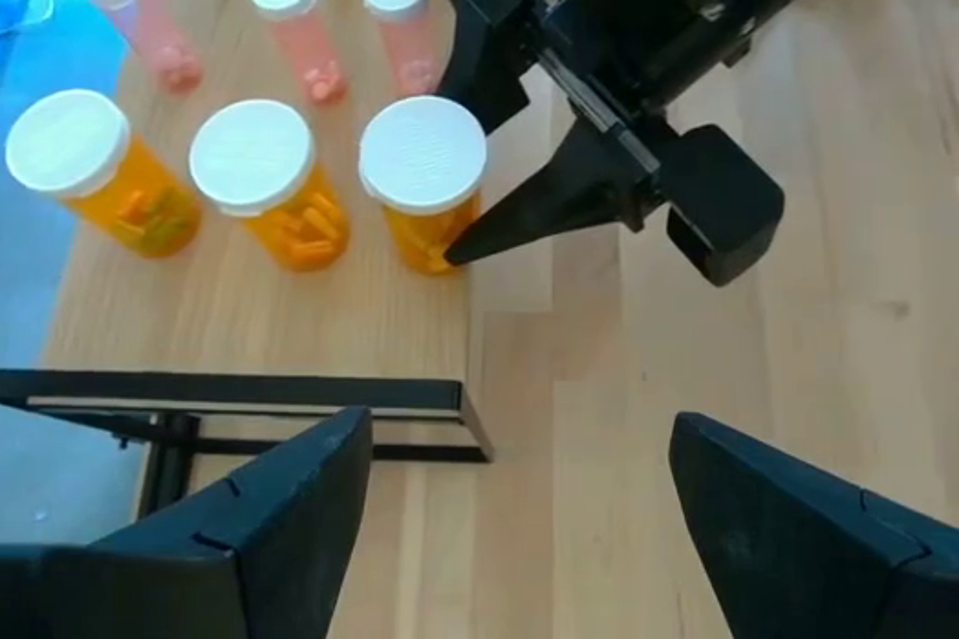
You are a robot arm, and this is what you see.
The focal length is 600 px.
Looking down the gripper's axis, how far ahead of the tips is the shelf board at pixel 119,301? About 17.2 cm, forward only.
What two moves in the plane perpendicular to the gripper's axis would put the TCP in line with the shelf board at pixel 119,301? You'd move 17.7 cm left and 2.5 cm down.
